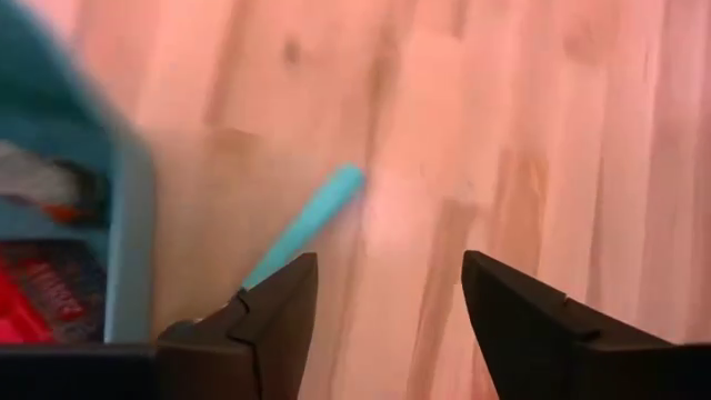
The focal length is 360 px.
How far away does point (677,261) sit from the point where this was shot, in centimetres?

Approximately 29.6 centimetres.

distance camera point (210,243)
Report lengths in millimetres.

Approximately 242 millimetres.

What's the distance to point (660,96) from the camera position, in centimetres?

Approximately 31.0 centimetres.

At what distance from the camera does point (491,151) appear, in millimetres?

Approximately 281 millimetres.

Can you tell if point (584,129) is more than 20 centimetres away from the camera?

Yes.

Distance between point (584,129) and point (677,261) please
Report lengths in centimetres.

Approximately 13.4 centimetres.

